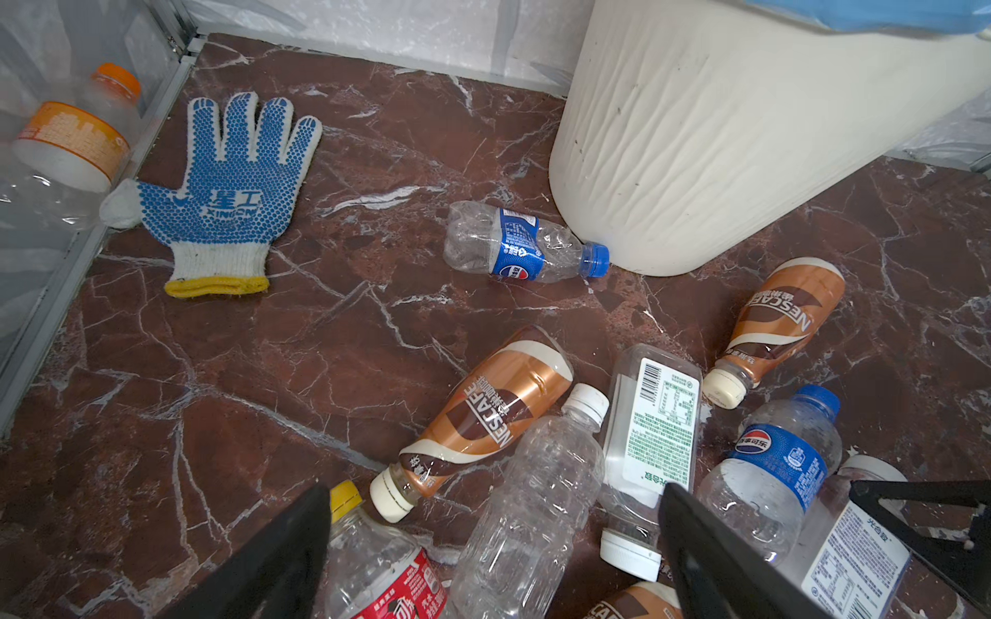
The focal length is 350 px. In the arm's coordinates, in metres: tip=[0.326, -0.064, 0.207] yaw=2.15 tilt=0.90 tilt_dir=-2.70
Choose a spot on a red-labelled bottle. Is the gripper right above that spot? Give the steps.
Red-labelled bottle: at (386, 568)
Where the gripper would land: (449, 488)
Gap right in the image ≈ -0.039 m
Gap up in the image ≈ -0.037 m
Image right, in the arm's axes = (cos(yaw), sin(yaw)) = (cos(2.15), sin(2.15)) = (-0.547, 0.837)
Image up, in the arm's axes = (-sin(yaw), cos(yaw)) = (-0.837, -0.547)
Move = gap right × image right + gap up × image up = -0.039 × (-0.547, 0.837) + (-0.037) × (-0.837, -0.547) = (0.052, -0.012) m
New position = tip + move = (0.326, -0.064) + (0.052, -0.012) = (0.378, -0.076) m
Distance to move = √(0.052² + (-0.012)²) = 0.053 m
Lined up (within 0.02 m)? 0.053 ≥ 0.02, so no
